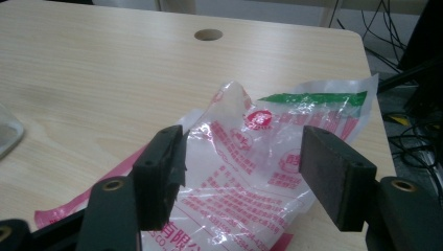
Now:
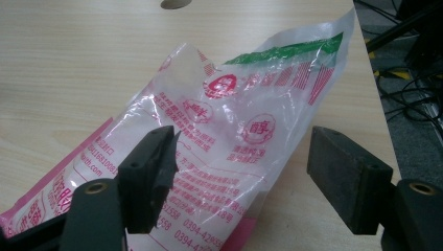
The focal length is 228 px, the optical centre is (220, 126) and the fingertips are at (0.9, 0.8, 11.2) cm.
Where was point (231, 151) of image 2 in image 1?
[271, 176]
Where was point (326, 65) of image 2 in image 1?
[351, 115]
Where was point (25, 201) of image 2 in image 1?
[82, 199]
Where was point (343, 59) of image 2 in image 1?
[366, 113]
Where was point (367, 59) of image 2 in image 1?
[378, 108]
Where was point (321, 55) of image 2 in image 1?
[347, 106]
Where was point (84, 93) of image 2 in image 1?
[125, 107]
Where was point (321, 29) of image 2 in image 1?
[348, 85]
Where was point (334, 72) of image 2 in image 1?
[359, 123]
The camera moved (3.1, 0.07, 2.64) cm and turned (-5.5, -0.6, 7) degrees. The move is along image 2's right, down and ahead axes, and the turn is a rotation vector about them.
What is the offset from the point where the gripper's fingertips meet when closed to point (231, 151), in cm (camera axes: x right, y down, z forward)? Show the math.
Same point in image 1: (271, 176)
Lens distortion: small
Corrected for the turn = (271, 176) rotated by (5.5, 0.6, -7) degrees = (277, 147)
Disparity in x = 277 - 231 = 46 px
Pixels from centre = 277 - 220 = 57 px
Depth = (focal length * move right - pixels from centre * move ahead) / disparity = (228 * 3.1 - 57 * 2.64) / 46 = (706.8 - 150.48) / 46 = 556.32 / 46 = 12.1 cm
Right of the camera = (x - centre x) * depth / focal length = (231 - 220) * 12.1 / 228 = 0.6 cm
Down from the camera = (y - centre y) * depth / focal length = (151 - 126) * 12.1 / 228 = 1.3 cm
From the fingertips = (right, down, depth) - fingertips = (0.6, 1.3, 12.1) - (0.9, 0.8, 11.2) = (-0.3, 0.5, 0.9) cm
If I closed now, would that point be between the fingertips? maybe
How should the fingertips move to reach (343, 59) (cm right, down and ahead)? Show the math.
Same point in image 1: (366, 113)
Lens distortion: small
Corrected for the turn = (366, 113) rotated by (5.5, 0.6, -7) degrees = (367, 72)
Disparity in x = 367 - 343 = 24 px
Pixels from centre = 367 - 220 = 147 px
Depth = (focal length * move right - pixels from centre * move ahead) / disparity = (228 * 3.1 - 147 * 2.64) / 24 = (706.8 - 388.08) / 24 = 318.72 / 24 = 13.3 cm
Right of the camera = (x - centre x) * depth / focal length = (343 - 220) * 13.3 / 228 = 7.2 cm
Down from the camera = (y - centre y) * depth / focal length = (59 - 126) * 13.3 / 228 = -3.9 cm
From the fingertips = (right, down, depth) - fingertips = (7.2, -3.9, 13.3) - (0.9, 0.8, 11.2) = (6.3, -4.7, 2.1) cm
If I closed now, would that point be between the fingertips? no
